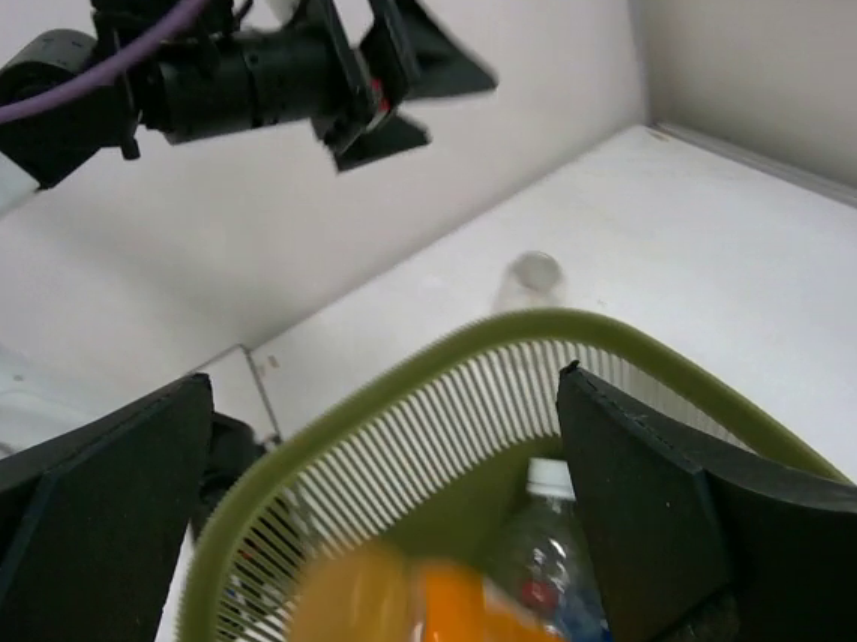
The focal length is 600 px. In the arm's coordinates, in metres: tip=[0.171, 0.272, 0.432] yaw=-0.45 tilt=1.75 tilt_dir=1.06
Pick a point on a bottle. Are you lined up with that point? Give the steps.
Bottle: at (369, 605)
Spot straight below the gripper: below the picture
Gap right in the picture ≈ -0.092 m
Gap up in the picture ≈ 0.052 m
Picture right, in the arm's axes = (cos(yaw), sin(yaw)) = (cos(-0.45), sin(-0.45)) = (0.900, -0.435)
Picture up, in the arm's axes = (-sin(yaw), cos(yaw)) = (0.435, 0.900)
Move = gap right * picture right + gap up * picture up = -0.092 * (0.900, -0.435) + 0.052 * (0.435, 0.900) = (-0.060, 0.087) m
Goal = tip + move = (0.171, 0.272) + (-0.060, 0.087) = (0.111, 0.359) m
Length of the move = sqrt((-0.060)^2 + 0.087^2) = 0.106 m
Lined up (within 0.02 m)? 0.106 >= 0.02, so no
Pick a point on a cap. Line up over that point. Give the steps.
Cap: at (550, 480)
Spot straight below the gripper: below the picture
Gap right in the picture ≈ 0.025 m
Gap up in the picture ≈ 0.107 m
Picture right, in the arm's axes = (cos(yaw), sin(yaw)) = (cos(-0.45), sin(-0.45)) = (0.900, -0.435)
Picture up, in the arm's axes = (-sin(yaw), cos(yaw)) = (0.435, 0.900)
Move = gap right * picture right + gap up * picture up = 0.025 * (0.900, -0.435) + 0.107 * (0.435, 0.900) = (0.069, 0.085) m
Goal = tip + move = (0.171, 0.272) + (0.069, 0.085) = (0.240, 0.357) m
Length of the move = sqrt(0.069^2 + 0.085^2) = 0.109 m
Lined up before the move (within 0.02 m)? 0.109 >= 0.02, so no
